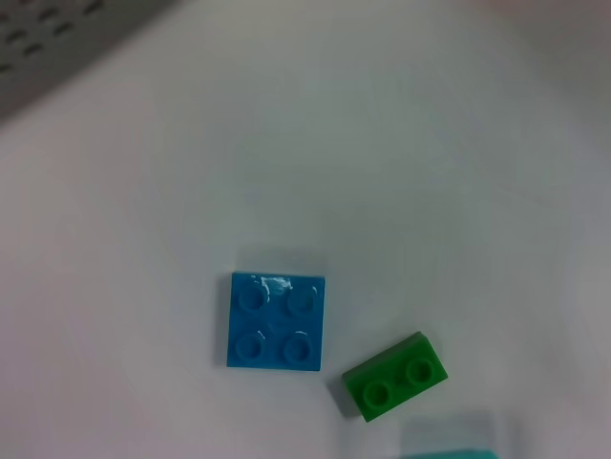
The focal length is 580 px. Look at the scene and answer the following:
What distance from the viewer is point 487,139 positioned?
0.201m

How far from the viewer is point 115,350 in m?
0.198

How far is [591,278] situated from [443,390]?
6.3 cm

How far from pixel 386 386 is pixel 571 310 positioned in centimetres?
7.0

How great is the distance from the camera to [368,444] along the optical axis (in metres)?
0.200

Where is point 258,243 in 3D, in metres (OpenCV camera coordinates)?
(-0.014, 0.003, 0.199)

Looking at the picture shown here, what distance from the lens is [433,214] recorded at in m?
0.200

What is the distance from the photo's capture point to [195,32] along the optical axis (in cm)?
19.9

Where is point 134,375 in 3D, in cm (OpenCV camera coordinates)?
(-5.6, 4.8, 19.9)

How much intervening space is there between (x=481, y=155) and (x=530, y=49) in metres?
0.040

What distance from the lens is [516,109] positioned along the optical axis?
0.660 ft

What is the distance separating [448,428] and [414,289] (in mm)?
49

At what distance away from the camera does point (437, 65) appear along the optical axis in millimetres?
201

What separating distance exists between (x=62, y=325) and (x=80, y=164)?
0.179ft

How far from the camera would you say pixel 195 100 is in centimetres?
19.9

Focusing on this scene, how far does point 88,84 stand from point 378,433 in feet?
0.505

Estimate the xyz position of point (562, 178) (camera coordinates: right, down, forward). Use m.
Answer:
(0.090, -0.019, 0.201)

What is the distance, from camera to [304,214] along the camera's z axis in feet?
0.654
